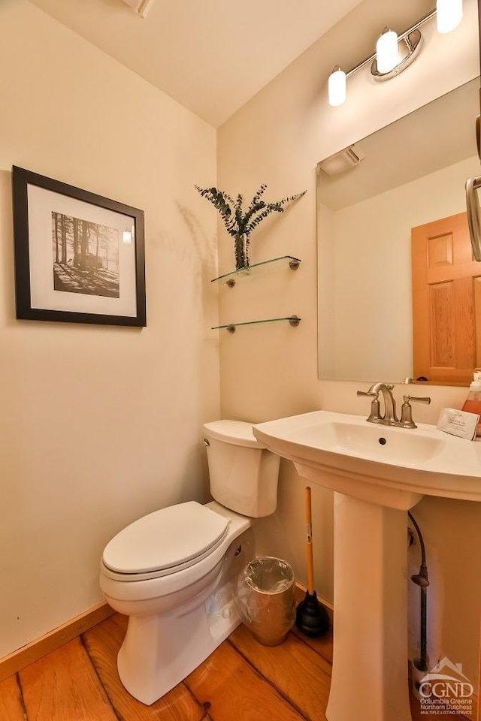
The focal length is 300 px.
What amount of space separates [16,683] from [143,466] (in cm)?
76

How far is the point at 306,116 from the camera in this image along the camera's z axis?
1.29 m

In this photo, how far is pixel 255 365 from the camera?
151 cm

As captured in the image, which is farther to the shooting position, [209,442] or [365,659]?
[209,442]

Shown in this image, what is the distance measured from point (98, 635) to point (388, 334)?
1611 millimetres

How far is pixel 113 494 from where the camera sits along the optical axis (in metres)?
1.29

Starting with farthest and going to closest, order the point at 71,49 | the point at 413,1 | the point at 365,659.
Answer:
the point at 71,49, the point at 413,1, the point at 365,659

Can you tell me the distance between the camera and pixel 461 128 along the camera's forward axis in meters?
0.93

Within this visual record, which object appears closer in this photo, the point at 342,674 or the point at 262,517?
the point at 342,674

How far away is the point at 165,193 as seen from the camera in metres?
1.47

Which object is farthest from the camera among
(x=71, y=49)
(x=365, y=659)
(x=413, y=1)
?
(x=71, y=49)

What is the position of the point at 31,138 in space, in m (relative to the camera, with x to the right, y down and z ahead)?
(-0.76, -0.81, 1.08)

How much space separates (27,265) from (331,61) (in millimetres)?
1433

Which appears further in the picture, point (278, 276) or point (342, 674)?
point (278, 276)

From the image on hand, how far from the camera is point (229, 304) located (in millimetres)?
1637

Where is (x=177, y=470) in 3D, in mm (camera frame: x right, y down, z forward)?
(-317, 557, 1504)

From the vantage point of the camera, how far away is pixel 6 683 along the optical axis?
99 centimetres

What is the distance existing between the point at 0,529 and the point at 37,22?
1.83m

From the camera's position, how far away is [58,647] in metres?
1.12

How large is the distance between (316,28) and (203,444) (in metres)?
1.92

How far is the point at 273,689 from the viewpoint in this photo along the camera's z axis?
3.15 feet

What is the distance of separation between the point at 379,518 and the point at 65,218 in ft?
4.77

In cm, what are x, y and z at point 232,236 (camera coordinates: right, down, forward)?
(-4, -66, 158)
